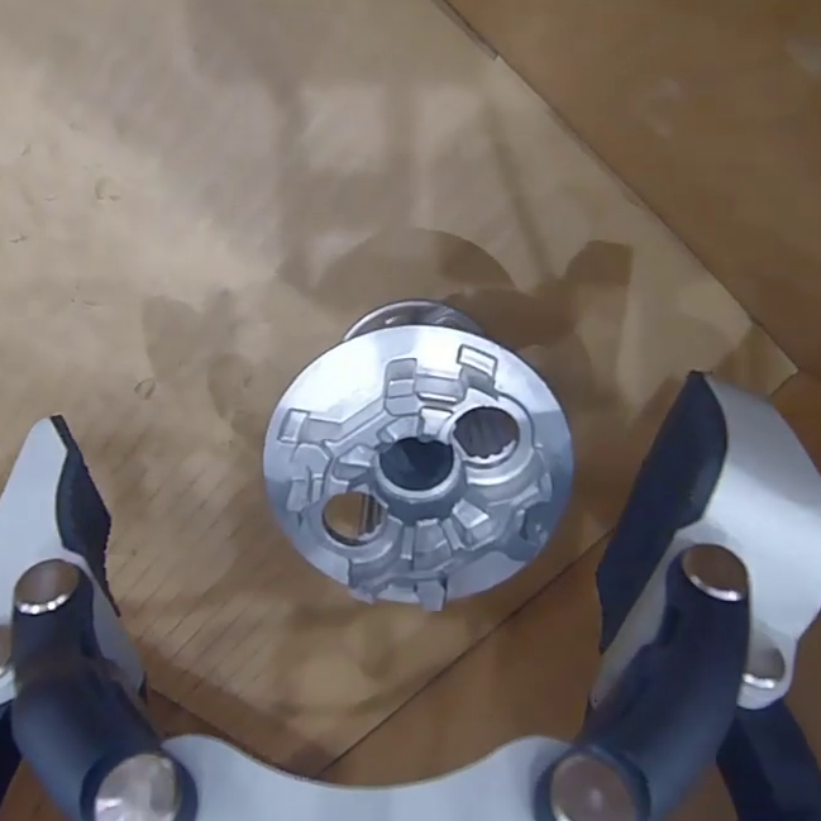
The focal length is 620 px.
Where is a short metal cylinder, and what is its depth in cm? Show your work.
Pixel: (420, 457)
Opposite edges: (316, 566), (523, 359)
Span in the image = √((523 − 316)² + (566 − 359)²) = 293 px
True span ≈ 5.5 cm
Distance from the camera = focal length × true span ÷ span in the image = 620 × 5.5 ÷ 293 = 11.6 cm
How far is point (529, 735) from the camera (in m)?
0.16
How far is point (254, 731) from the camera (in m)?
0.21
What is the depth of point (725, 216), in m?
0.11
